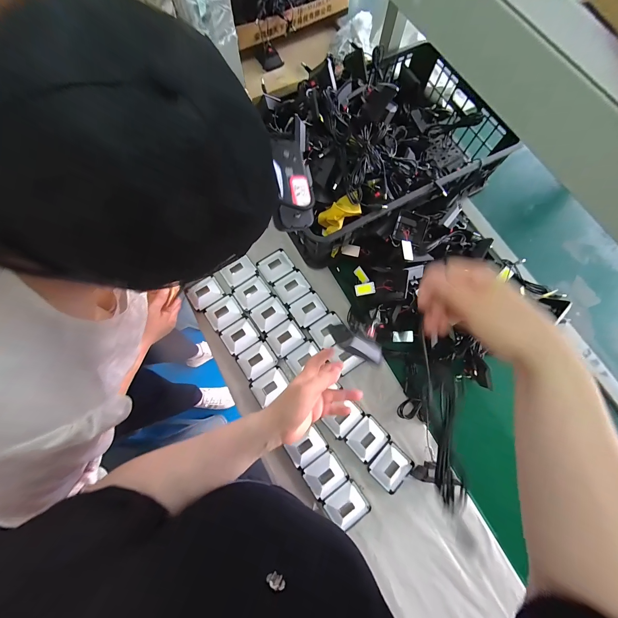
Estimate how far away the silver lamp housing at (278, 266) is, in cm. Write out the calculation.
Edge pixels: (259, 274), (288, 256)
Physical span: about 8.3 cm
Span in the image = sqrt((288 - 259)^2 + (274 - 256)^2) = 34 px
Focal length: about 270 px
Distance = focal length * physical span / span in the image = 270 * 8.3 / 34 = 65.9 cm
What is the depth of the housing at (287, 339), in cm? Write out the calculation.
Edge pixels: (271, 348), (299, 328)
Physical span: about 7.9 cm
Span in the image = sqrt((299 - 271)^2 + (348 - 328)^2) = 34 px
Distance = focal length * physical span / span in the image = 270 * 7.9 / 34 = 62.7 cm
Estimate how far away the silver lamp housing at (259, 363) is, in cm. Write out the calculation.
Edge pixels: (242, 370), (271, 351)
Physical span: about 7.9 cm
Span in the image = sqrt((271 - 242)^2 + (370 - 351)^2) = 35 px
Distance = focal length * physical span / span in the image = 270 * 7.9 / 35 = 60.9 cm
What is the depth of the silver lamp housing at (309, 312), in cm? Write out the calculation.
Edge pixels: (294, 319), (321, 300)
Physical span: about 7.9 cm
Span in the image = sqrt((321 - 294)^2 + (319 - 300)^2) = 33 px
Distance = focal length * physical span / span in the image = 270 * 7.9 / 33 = 64.6 cm
